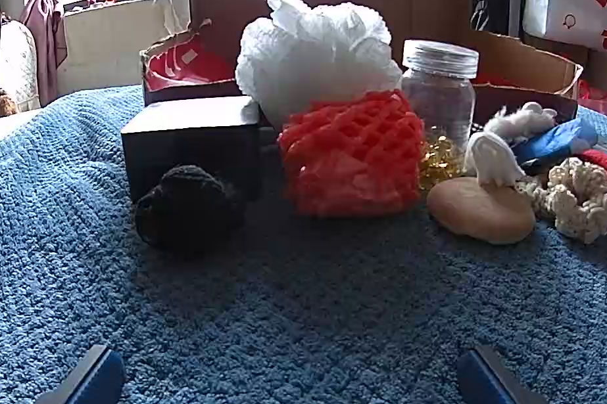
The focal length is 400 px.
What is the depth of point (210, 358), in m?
0.11
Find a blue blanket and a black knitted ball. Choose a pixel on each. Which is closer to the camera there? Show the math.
Blue blanket: pixel (289, 324), depth ~ 12.4 cm
Black knitted ball: pixel (187, 206), depth ~ 14.6 cm
Compare the depths: 12.4 < 14.6
Closer: blue blanket
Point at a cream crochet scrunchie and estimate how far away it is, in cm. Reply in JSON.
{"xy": [582, 200], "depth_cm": 16.1}
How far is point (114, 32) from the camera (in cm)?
165.8
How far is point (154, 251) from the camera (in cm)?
15.9
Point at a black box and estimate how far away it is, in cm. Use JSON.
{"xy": [191, 147], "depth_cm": 18.4}
